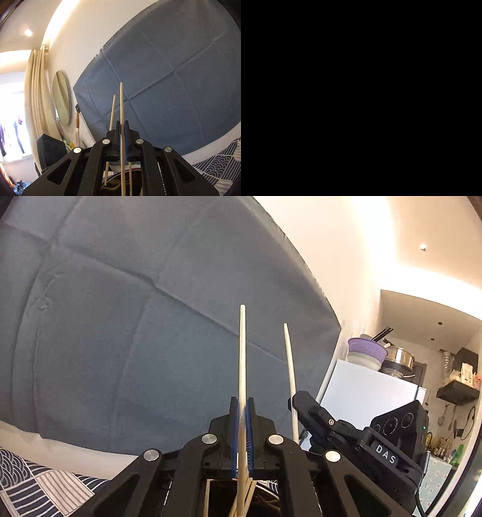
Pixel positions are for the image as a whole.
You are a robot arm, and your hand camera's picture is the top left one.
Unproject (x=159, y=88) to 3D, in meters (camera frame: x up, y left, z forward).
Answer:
(0.039, -0.130, 0.288)

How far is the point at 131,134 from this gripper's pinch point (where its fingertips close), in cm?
3.8

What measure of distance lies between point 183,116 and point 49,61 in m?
1.740

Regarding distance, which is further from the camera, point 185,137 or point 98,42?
point 98,42

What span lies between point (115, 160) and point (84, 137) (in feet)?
2.251

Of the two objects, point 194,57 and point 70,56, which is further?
point 70,56

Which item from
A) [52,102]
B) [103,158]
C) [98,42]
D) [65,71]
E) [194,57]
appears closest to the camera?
[103,158]

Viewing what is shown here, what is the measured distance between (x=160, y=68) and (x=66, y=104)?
0.743 metres

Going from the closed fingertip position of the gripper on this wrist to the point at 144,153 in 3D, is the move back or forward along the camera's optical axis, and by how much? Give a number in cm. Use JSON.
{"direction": "back", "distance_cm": 6.9}

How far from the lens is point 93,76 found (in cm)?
47.4

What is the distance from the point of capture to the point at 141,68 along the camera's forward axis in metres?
0.314

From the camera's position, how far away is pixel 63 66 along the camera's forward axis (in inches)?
28.13

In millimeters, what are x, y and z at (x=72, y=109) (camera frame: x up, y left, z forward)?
(-70, 397, 683)

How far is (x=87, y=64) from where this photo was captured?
49.6 cm

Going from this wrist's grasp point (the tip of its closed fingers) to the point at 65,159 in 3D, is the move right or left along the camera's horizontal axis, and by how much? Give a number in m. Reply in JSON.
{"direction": "left", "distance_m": 0.043}

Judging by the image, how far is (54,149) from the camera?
142 mm

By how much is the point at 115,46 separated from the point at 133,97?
0.802 feet

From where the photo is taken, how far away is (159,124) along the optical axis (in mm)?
304

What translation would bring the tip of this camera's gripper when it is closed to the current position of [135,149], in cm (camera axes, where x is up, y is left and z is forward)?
(-0.6, -1.2, -5.9)

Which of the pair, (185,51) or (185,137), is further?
(185,137)

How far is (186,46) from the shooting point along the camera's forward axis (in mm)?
205

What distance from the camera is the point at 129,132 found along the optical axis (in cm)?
9.3

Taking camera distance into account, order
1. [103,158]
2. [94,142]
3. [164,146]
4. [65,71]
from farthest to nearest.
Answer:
[65,71] → [94,142] → [164,146] → [103,158]

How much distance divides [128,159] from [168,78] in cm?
27.8

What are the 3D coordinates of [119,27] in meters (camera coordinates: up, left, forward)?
(0.343, 0.005, 0.338)

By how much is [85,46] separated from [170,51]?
504 millimetres

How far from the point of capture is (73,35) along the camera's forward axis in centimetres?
57.8
